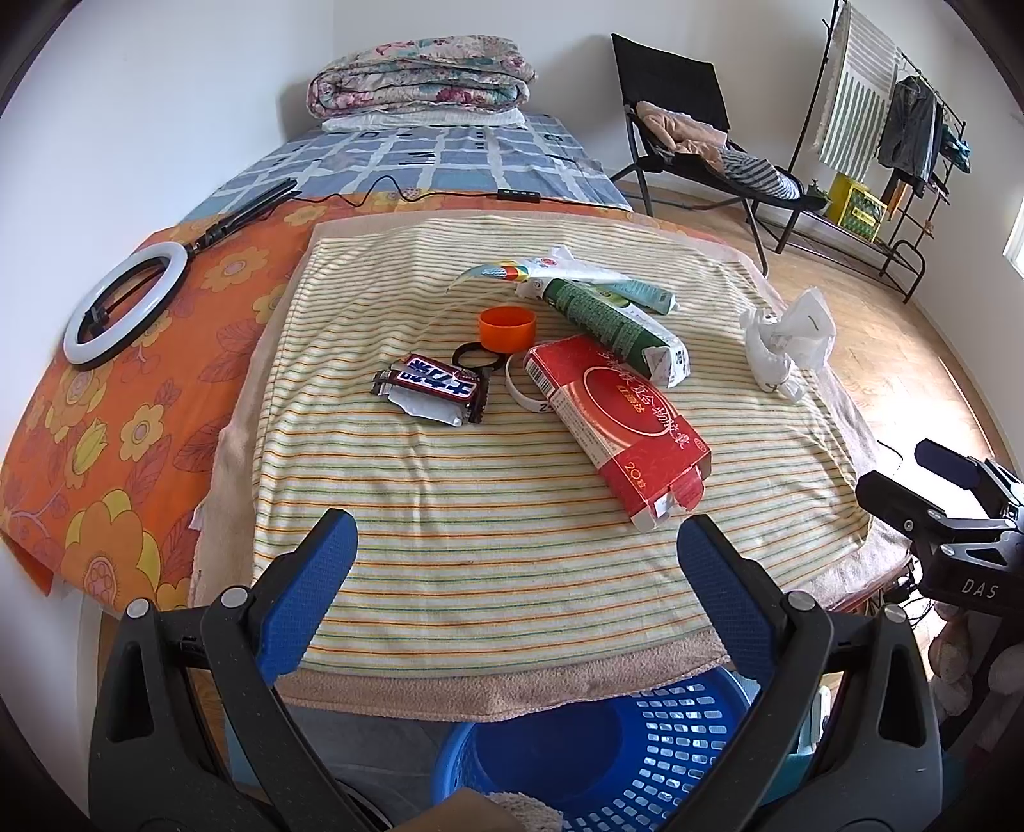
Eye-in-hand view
Query: For grasp planning: is the width of the orange cap located at [505, 328] more than 2 cm? Yes or no?
Result: Yes.
Query: which way does the crumpled white bag located at [784, 336] move in the image to get to the striped towel located at [486, 512], up or down?
Result: Down.
Query: Measured against the green milk carton located at [614, 326], does the crumpled white bag located at [784, 336] sit left or right in the frame?
Result: Right.
Query: Keeping the crumpled white bag located at [784, 336] where it is, which way must the striped towel located at [486, 512] be moved to reach it, right or left?
Result: Right.
Query: To get to the striped towel located at [486, 512], does the orange cap located at [505, 328] need to travel up or down in the frame?
Result: Down.
Query: Would a person carrying the candy wrapper over to the red carton located at [617, 422] have to move it toward the right or the left side of the photo?
Result: Right.
Query: Relative to the photo, should the green milk carton located at [614, 326] be pushed down or up so it arrives at the striped towel located at [486, 512]?
Result: Down.
Query: Which direction, right or left, gets the orange cap located at [505, 328] over to the crumpled white bag located at [784, 336]?
Result: Right.
